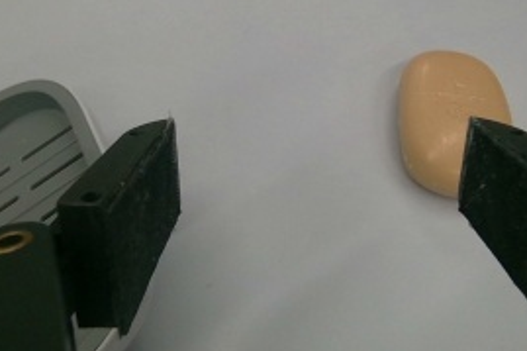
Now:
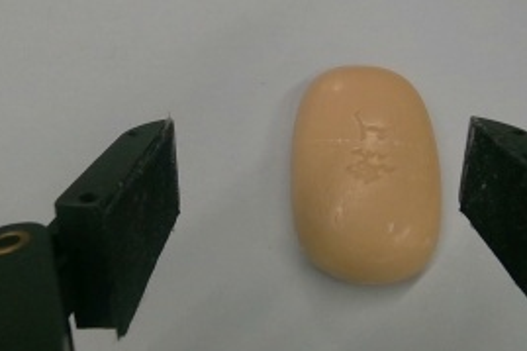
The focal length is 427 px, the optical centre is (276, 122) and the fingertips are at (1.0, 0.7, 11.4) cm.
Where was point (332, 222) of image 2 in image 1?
[431, 157]
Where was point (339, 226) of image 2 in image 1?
[437, 160]
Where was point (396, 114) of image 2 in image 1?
[479, 87]
